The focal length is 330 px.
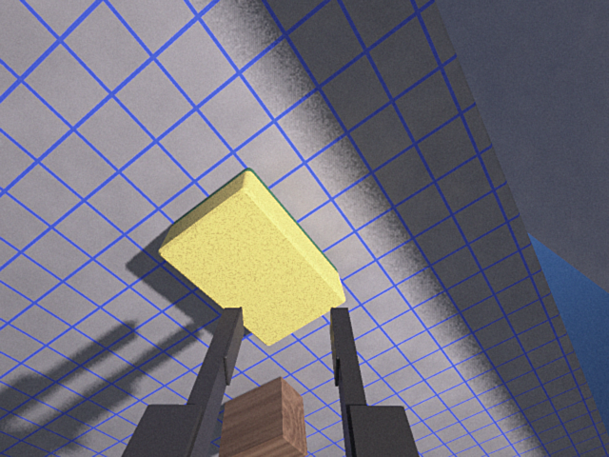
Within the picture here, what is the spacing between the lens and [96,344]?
0.921 ft

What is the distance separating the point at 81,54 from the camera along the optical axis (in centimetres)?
17.9

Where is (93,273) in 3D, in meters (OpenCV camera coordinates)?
(-0.156, 0.033, 0.247)

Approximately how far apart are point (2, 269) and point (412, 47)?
31.2cm

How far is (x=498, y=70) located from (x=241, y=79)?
24.15 inches

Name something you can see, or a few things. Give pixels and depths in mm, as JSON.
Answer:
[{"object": "block", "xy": [265, 423], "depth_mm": 289}, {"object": "sponge", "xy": [254, 259], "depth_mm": 207}]

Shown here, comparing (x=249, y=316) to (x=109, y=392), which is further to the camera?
(x=109, y=392)

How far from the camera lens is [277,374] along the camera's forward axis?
31.9 centimetres

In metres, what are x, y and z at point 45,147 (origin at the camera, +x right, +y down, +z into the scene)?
(-0.156, -0.049, 0.200)

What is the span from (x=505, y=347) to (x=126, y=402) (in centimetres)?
37.3

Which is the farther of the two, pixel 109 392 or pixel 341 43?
pixel 109 392

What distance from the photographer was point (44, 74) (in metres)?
0.182

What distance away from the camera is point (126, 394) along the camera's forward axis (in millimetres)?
315

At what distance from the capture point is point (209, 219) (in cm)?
19.1

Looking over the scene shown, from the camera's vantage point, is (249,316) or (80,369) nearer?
(249,316)

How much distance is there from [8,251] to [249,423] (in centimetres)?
23.2

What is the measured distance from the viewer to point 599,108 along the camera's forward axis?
0.449 m

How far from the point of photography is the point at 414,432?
0.390m
